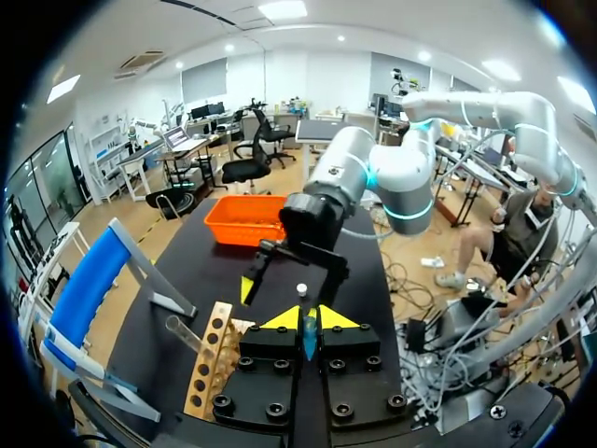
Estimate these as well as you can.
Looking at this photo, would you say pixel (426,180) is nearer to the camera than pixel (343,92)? yes
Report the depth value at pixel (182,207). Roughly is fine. 122 cm
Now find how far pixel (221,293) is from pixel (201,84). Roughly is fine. 608 cm
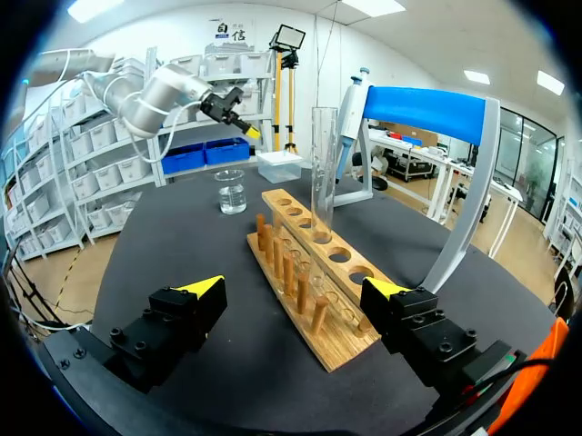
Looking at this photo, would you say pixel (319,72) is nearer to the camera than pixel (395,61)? yes
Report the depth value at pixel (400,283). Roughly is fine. 23 cm
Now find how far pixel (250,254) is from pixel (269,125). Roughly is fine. 215 cm
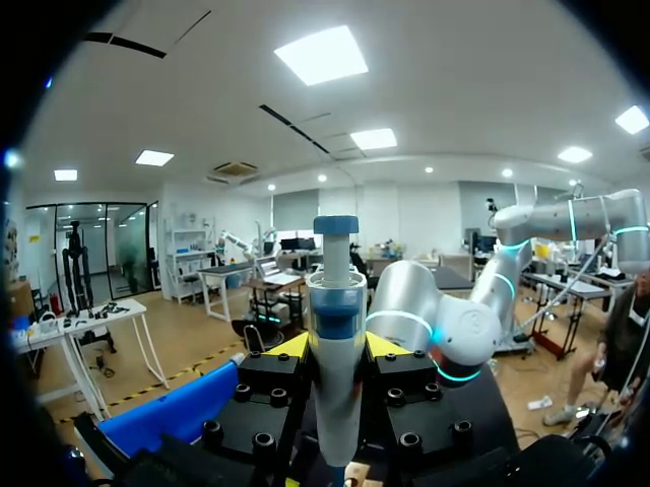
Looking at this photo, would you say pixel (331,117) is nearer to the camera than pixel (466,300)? no
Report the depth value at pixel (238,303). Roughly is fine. 357 cm
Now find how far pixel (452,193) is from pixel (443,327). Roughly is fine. 536 cm
